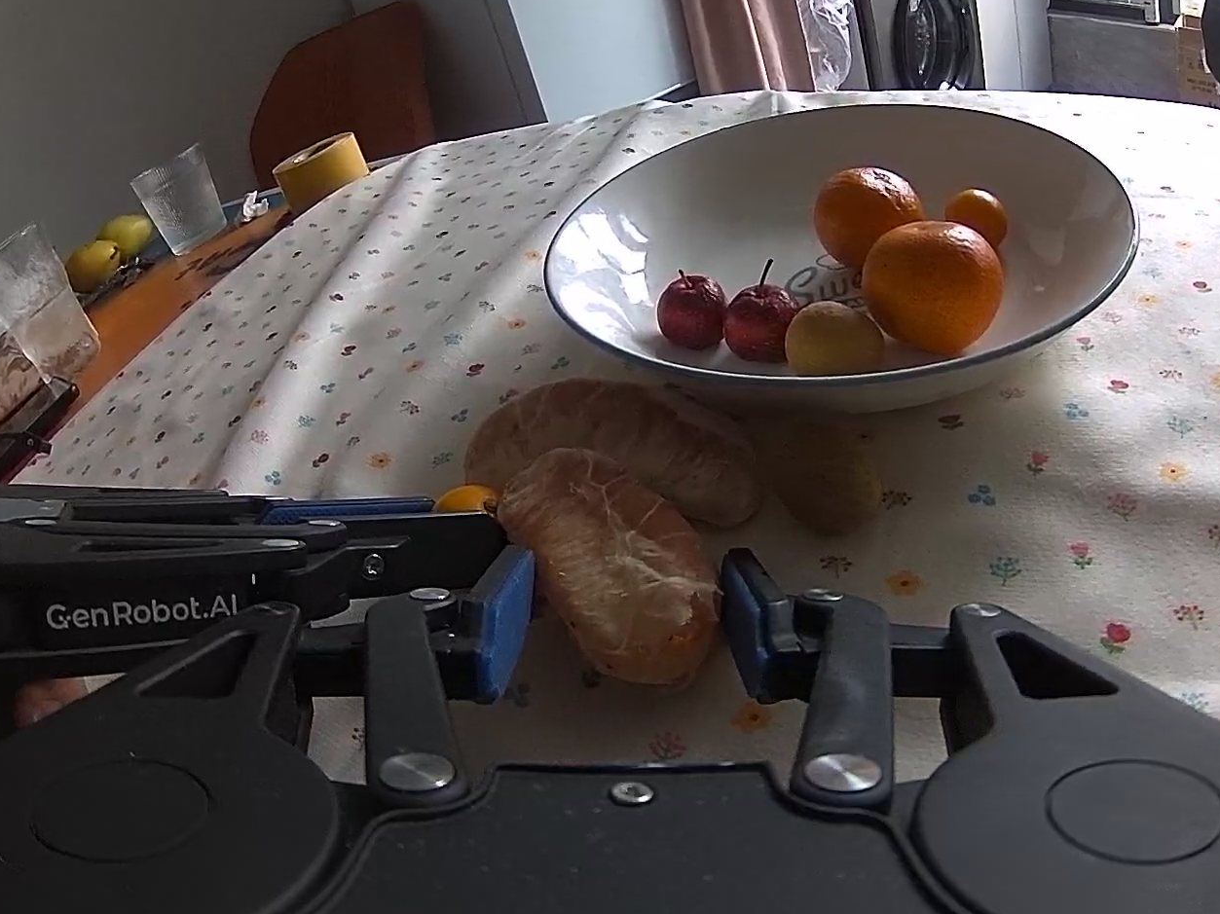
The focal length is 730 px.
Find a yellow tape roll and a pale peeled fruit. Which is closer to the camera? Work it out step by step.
Yellow tape roll: pixel (331, 162), depth ≈ 54.9 cm
Pale peeled fruit: pixel (830, 338), depth ≈ 19.5 cm
Depths: 19.5 < 54.9
Closer: pale peeled fruit
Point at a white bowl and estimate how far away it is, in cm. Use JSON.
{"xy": [720, 205], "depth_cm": 30.2}
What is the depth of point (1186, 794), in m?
0.042
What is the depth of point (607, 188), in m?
0.292
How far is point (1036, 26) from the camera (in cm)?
200.3
